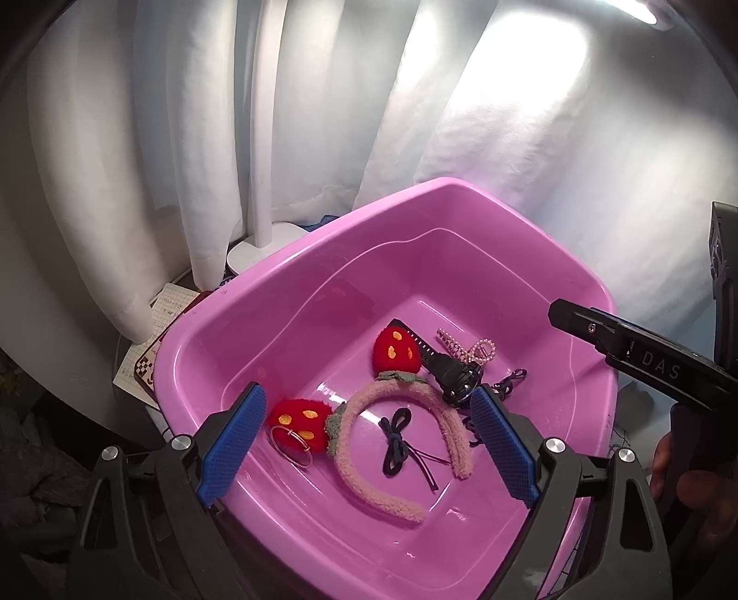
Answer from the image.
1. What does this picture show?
A gripper with blue pads is held over a pink plastic tub containing a fuzzy pink headband with red strawberries, a black watch, a dark bow and other small accessories, with white curtains behind.
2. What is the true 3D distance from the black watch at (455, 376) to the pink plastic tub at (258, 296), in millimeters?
213 mm
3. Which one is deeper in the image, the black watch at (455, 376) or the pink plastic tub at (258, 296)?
the black watch
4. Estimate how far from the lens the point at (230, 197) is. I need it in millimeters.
300 mm
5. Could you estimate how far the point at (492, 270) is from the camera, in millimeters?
331 mm
